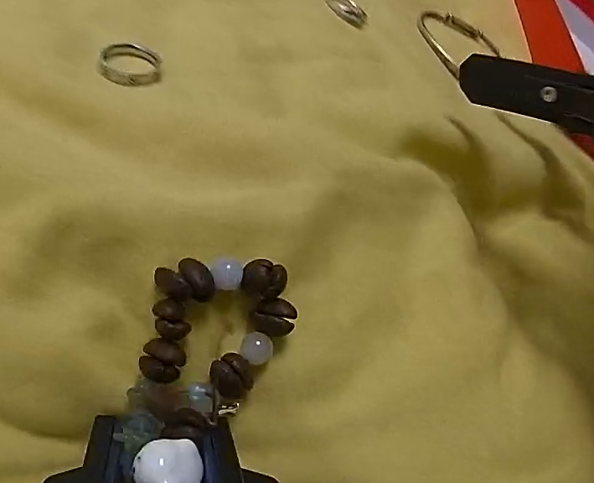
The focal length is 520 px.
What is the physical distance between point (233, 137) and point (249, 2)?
82 mm

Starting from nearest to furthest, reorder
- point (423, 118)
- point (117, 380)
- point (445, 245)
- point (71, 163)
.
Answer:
1. point (117, 380)
2. point (71, 163)
3. point (445, 245)
4. point (423, 118)

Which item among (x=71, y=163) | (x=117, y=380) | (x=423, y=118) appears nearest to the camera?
(x=117, y=380)

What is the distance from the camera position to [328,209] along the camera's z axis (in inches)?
5.86

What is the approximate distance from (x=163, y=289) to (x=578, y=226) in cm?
20.7

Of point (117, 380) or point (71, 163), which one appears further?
point (71, 163)

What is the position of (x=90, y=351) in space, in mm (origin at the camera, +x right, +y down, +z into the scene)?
(-44, 24, 103)

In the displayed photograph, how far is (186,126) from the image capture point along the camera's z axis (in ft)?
0.477

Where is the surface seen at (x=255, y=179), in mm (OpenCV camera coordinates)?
(-11, -17, 144)

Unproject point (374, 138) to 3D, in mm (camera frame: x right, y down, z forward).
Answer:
(28, -35, 176)

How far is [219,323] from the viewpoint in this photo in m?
0.119

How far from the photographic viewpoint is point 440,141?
192 millimetres

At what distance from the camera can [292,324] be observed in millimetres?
124

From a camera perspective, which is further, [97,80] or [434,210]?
[434,210]

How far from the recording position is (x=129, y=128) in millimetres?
138

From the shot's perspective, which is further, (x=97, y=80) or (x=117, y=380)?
(x=97, y=80)

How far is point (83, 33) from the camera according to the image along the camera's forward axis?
153 mm

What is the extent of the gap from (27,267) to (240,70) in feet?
0.327

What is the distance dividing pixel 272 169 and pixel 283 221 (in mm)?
18

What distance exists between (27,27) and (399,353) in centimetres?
15.5

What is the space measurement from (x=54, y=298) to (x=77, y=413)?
27 mm

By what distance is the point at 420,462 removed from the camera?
4.76 inches

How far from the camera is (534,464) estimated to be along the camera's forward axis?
0.445 ft
